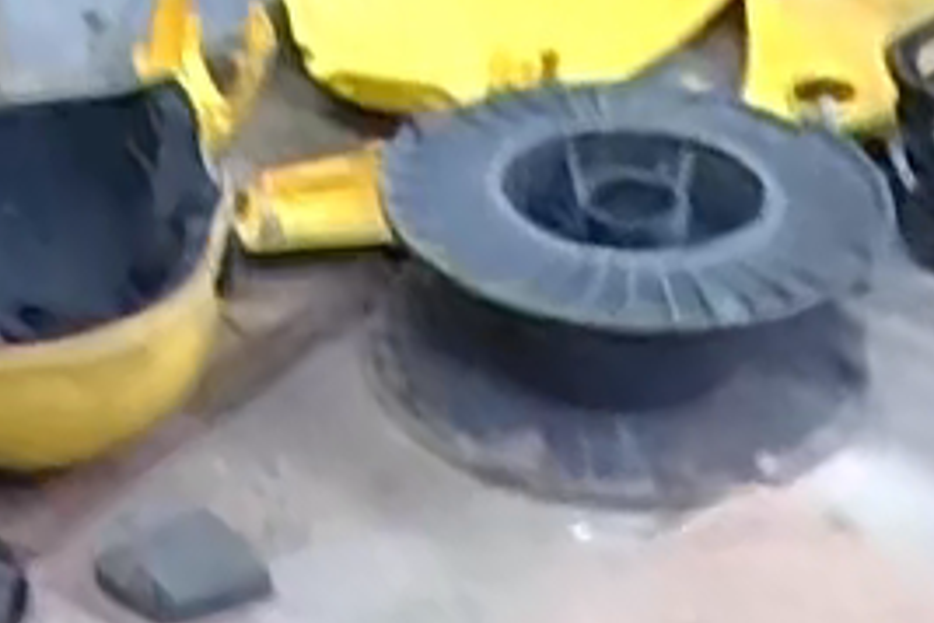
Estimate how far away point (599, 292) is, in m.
1.089
